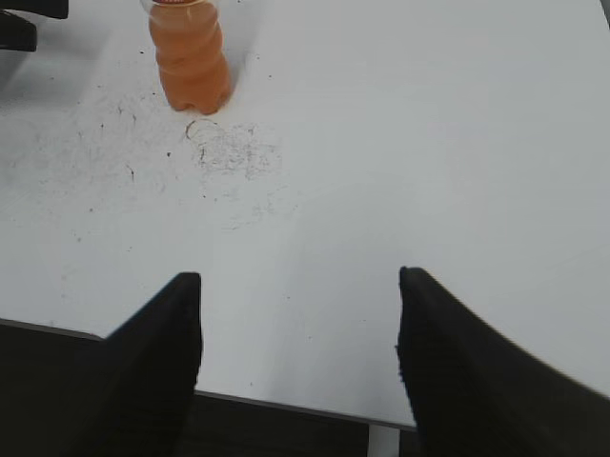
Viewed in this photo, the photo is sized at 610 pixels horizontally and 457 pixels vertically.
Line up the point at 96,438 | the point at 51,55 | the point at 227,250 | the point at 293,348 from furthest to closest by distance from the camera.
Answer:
1. the point at 51,55
2. the point at 227,250
3. the point at 293,348
4. the point at 96,438

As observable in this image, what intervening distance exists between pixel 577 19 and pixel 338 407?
498 mm

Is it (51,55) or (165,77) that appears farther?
(51,55)

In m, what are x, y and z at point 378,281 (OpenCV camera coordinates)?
(0.054, 0.054, 0.350)

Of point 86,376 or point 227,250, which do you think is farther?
point 227,250

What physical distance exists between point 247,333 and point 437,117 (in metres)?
0.265

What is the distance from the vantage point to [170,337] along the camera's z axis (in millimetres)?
96

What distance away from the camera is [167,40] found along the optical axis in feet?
1.205

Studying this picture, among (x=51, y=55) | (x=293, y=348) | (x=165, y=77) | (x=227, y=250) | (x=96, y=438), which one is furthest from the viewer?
(x=51, y=55)

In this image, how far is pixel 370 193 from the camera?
39.2 centimetres

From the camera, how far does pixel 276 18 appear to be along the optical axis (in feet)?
1.673

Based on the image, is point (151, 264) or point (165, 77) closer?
point (151, 264)

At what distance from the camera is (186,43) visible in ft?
1.218

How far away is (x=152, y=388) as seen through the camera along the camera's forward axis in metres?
0.087

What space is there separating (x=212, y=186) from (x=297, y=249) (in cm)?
9.3

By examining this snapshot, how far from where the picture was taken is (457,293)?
347 mm

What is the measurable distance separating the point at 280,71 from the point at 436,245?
0.757 ft

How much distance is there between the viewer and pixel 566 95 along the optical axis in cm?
46.3

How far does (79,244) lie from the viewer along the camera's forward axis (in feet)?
1.168

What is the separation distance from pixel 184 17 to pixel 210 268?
0.626 feet

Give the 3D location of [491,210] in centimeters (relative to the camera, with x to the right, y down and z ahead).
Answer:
(15.2, 0.1, 38.8)

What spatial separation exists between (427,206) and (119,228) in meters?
0.247

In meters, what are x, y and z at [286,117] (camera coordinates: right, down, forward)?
(-0.019, -0.086, 0.435)
